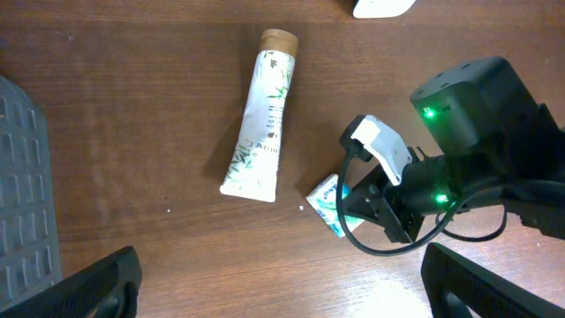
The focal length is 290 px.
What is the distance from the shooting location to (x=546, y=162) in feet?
0.699

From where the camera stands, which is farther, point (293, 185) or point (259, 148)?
point (293, 185)

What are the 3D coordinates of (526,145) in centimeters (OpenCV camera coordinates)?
(18.1, -1.1, 21.1)

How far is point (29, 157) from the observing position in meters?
0.273

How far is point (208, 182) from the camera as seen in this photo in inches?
14.64

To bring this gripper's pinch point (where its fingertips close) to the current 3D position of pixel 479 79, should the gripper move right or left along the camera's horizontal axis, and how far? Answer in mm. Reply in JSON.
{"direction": "right", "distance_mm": 141}

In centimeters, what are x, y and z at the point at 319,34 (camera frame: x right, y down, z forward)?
(5.2, -18.1, 41.4)

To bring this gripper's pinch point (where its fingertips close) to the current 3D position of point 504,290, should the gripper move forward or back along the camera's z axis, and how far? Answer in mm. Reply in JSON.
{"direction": "back", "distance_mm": 29}

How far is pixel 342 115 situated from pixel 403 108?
0.330ft

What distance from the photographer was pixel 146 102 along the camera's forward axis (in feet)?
1.181

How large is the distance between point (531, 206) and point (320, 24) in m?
0.339

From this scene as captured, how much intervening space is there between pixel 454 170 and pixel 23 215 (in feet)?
1.275

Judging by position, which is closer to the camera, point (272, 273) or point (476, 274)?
point (476, 274)

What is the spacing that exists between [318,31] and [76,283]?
0.419m

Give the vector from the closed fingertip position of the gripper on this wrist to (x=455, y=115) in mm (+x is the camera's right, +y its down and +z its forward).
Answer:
(136, -68, 128)

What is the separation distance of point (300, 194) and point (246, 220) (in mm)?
81

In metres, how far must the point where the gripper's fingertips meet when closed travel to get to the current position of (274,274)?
0.313

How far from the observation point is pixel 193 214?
1.201 feet

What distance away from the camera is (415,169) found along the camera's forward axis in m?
0.293

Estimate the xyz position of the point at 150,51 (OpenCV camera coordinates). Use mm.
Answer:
(-170, -138, 364)

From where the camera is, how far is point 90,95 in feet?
1.137

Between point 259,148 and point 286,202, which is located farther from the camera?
point 286,202

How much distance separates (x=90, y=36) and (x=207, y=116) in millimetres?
169

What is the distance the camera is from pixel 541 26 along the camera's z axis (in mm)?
506

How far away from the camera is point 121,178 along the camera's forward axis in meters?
0.350
